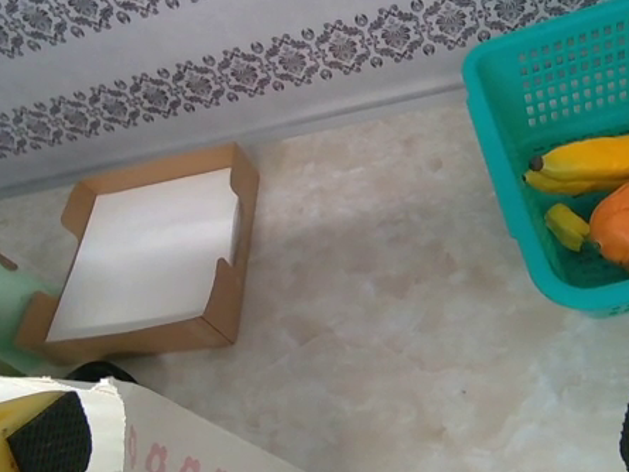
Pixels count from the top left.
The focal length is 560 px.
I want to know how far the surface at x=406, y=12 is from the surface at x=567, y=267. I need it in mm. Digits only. 301
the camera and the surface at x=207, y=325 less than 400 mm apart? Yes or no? No
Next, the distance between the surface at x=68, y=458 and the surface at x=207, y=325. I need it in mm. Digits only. 402
